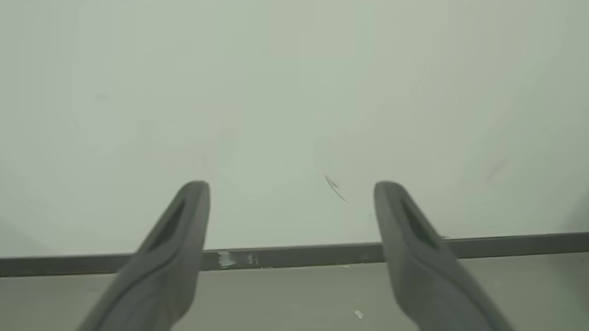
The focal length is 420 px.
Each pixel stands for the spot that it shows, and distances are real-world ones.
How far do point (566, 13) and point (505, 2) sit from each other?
0.084 meters

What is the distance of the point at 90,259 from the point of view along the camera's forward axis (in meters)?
0.787

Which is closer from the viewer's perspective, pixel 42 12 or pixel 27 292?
pixel 42 12

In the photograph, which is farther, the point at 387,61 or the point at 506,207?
the point at 506,207

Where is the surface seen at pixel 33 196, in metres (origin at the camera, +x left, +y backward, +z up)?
(0.442, -0.713, -0.053)

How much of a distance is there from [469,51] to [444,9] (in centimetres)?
7.1

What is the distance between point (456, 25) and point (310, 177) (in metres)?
0.314

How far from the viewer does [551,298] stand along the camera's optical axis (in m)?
0.683

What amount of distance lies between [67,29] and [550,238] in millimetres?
850

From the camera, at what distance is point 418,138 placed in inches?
24.99

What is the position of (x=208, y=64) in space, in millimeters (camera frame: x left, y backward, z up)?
(118, -571, 140)

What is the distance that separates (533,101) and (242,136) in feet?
1.414

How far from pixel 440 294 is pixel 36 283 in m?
0.862

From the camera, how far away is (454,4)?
51.7cm

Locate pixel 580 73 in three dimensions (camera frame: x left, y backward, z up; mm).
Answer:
(-403, -567, 129)

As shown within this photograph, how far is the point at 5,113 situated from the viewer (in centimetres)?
62.2

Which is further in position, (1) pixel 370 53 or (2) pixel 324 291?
(2) pixel 324 291

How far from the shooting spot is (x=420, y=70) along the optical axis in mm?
570

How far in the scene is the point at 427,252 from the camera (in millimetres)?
83

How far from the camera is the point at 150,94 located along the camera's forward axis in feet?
1.967

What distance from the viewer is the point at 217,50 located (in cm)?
55.9
